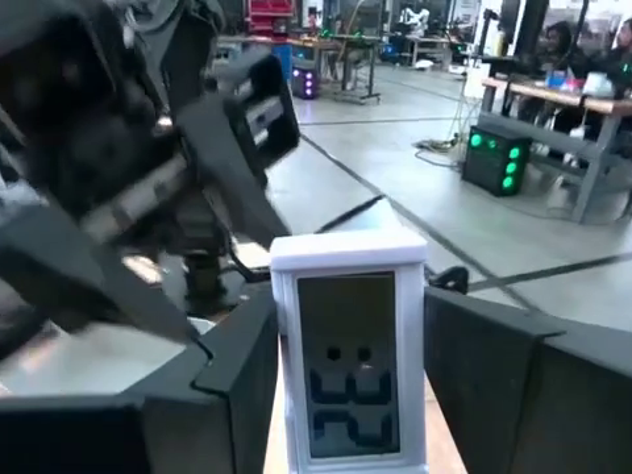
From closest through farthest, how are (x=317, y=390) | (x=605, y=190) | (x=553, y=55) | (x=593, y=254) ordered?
(x=317, y=390) → (x=593, y=254) → (x=605, y=190) → (x=553, y=55)

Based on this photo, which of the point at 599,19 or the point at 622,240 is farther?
the point at 599,19

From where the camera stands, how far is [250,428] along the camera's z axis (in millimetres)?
72

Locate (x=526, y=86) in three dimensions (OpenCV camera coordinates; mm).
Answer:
(1730, -1243, 3515)

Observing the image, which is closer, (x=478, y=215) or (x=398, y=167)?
(x=478, y=215)

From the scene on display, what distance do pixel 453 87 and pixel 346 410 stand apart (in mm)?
6845

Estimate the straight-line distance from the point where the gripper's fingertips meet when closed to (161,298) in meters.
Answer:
0.069

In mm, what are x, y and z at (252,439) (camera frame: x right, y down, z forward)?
(-11, 34, 73)

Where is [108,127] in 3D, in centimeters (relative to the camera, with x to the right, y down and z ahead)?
(-8.5, -4.5, 17.4)

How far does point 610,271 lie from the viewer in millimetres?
2513

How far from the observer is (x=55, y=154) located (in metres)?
0.164

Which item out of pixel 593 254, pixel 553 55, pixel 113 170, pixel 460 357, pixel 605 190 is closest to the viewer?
pixel 460 357

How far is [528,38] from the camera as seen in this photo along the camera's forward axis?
369.7cm

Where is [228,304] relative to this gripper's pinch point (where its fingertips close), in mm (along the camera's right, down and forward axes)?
(-138, 81, 515)

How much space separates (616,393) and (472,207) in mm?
3513

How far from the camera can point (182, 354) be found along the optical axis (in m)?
0.069

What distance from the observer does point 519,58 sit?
3792 mm

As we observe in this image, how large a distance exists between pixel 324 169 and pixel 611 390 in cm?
398.8

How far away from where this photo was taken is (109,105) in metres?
0.172

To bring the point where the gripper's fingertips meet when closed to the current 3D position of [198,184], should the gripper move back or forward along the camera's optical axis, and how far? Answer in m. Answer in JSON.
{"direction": "forward", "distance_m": 0.091}

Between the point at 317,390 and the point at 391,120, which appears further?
the point at 391,120

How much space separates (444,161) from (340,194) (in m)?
1.483

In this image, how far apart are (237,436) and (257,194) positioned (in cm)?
10.8

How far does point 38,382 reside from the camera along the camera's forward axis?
0.452 meters

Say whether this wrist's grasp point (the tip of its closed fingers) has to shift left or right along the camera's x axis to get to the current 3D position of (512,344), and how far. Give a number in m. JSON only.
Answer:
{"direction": "right", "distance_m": 0.021}

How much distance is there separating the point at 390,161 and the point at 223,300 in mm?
3826

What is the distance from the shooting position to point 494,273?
2.460m
